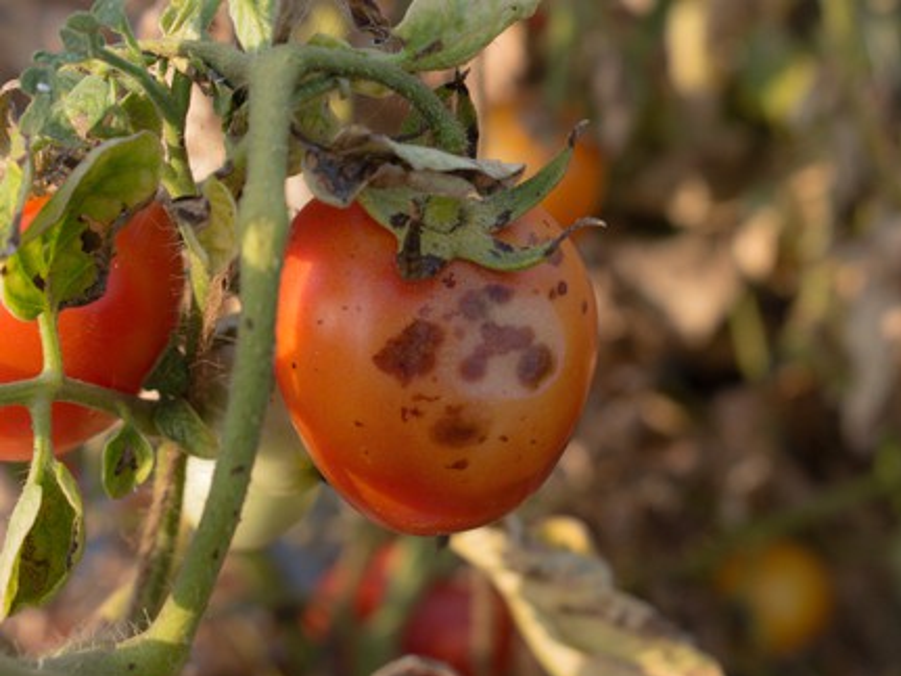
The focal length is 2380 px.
How much distance lies between the yellow tomato in background near x=778, y=595 and the tomato calyx near x=440, y=199, point to point? Round it. Write numbers in words. fifty-five centimetres
Which is closer to the camera if you compare the ripe red tomato near x=431, y=369 and the yellow tomato in background near x=778, y=595? the ripe red tomato
Is the tomato calyx near x=440, y=199 nearer than 20 centimetres to the camera or not? no
Hey, which is nearer the camera, the spot at pixel x=624, y=465 or the spot at pixel x=389, y=363? the spot at pixel x=389, y=363
If I'm looking through this camera, how far away is the spot at pixel x=352, y=369? Round it. Write numbers in words. forty-two centimetres
How far away does the spot at pixel x=396, y=42 sit from the point where this was shot? Round it. Write numbers in words. forty-four centimetres
